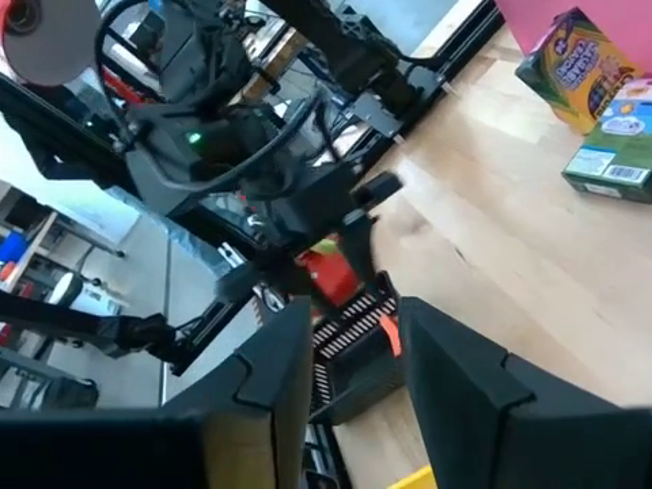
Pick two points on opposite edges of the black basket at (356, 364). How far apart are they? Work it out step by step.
Physical size ~ 12.5 cm
Opposite edges: (357, 295), (357, 414)
Apparent size = 414 - 295 = 119 px
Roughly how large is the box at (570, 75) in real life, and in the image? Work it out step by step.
Physical size ~ 7.6 cm
Opposite edges: (546, 100), (607, 39)
Apparent size = sqrt((607 - 546)**2 + (100 - 39)**2) = 86 px
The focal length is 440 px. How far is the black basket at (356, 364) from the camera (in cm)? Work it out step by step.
Distance from the camera = focal length * physical size / apparent size = 440 * 12.5 / 119 = 46.2 cm
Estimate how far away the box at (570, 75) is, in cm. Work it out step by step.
Distance from the camera = focal length * physical size / apparent size = 440 * 7.6 / 86 = 38.9 cm
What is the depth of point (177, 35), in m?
0.370
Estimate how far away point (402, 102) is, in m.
0.694
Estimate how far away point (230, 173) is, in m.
0.324
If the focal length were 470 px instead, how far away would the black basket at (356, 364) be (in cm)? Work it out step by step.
Distance from the camera = focal length * physical size / apparent size = 470 * 12.5 / 119 = 49.4 cm
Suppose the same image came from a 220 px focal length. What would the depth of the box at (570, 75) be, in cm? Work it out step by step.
Distance from the camera = focal length * physical size / apparent size = 220 * 7.6 / 86 = 19.4 cm
